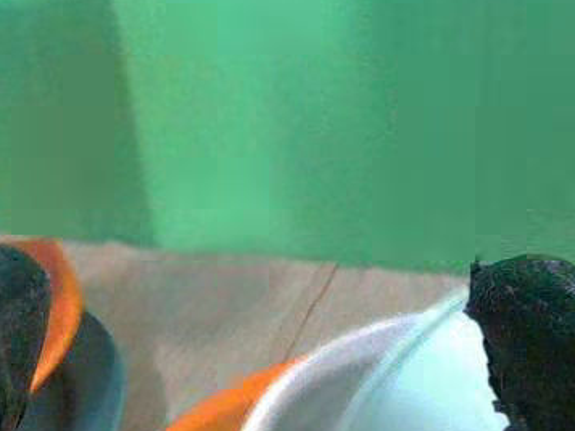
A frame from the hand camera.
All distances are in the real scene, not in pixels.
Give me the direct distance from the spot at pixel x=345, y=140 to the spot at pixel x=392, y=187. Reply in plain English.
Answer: The distance from the spot at pixel x=345, y=140 to the spot at pixel x=392, y=187 is 37 mm.
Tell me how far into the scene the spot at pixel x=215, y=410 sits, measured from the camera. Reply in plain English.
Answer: The estimated depth of the spot at pixel x=215, y=410 from the camera is 268 mm.
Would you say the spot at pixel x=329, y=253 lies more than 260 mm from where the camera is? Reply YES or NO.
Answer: YES
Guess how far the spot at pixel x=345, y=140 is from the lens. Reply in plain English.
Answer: The scene depth at the spot at pixel x=345, y=140 is 366 mm.
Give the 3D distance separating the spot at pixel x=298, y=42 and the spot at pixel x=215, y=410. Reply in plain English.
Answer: The distance of the spot at pixel x=298, y=42 from the spot at pixel x=215, y=410 is about 196 mm.
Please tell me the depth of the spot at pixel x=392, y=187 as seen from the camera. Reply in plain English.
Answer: Seen from the camera, the spot at pixel x=392, y=187 lies at a depth of 369 mm.
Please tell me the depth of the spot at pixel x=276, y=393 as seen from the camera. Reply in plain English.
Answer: From the lens, the spot at pixel x=276, y=393 is about 198 mm away.
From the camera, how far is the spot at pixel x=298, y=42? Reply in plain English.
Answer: The estimated depth of the spot at pixel x=298, y=42 from the camera is 352 mm.
